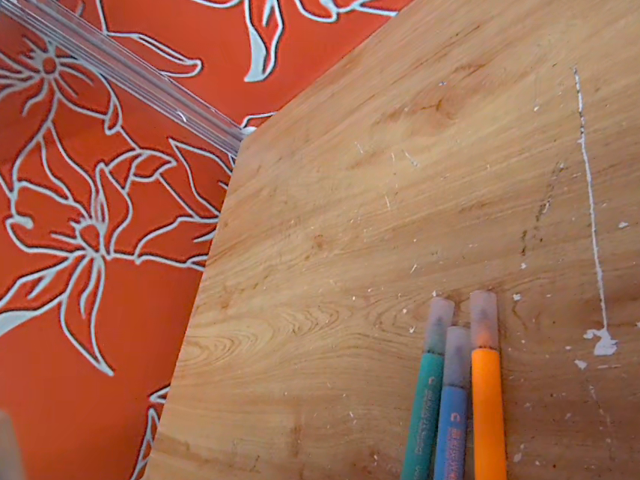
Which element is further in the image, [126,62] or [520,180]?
[126,62]

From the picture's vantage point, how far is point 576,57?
0.345m

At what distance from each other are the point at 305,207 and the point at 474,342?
0.302m

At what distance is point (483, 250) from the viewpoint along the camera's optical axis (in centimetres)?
33.3

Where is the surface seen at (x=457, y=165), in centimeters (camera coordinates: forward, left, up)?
(39.0, -10.1, 5.0)

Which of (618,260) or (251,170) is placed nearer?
(618,260)

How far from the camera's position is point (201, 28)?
699mm

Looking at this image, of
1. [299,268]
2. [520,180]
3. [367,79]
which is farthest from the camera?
[367,79]

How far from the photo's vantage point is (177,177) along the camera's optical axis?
800mm

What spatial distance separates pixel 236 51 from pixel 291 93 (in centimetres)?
9.3

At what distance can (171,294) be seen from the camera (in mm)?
748

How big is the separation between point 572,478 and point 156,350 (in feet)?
1.984

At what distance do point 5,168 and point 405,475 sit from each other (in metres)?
0.625

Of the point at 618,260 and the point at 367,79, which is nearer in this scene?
the point at 618,260

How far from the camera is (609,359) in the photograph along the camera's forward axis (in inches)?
9.51

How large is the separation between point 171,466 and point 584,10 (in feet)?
1.843

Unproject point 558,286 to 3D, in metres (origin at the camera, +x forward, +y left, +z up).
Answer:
(0.280, -0.130, -0.025)

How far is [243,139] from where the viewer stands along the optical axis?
0.854 meters

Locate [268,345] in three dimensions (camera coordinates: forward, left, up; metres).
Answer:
(0.503, 0.054, -0.102)

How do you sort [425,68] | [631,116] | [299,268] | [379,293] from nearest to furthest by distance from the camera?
[631,116] < [379,293] < [425,68] < [299,268]

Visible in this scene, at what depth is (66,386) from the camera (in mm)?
629

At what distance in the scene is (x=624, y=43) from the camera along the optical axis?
1.046 feet

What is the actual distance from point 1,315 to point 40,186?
170 millimetres
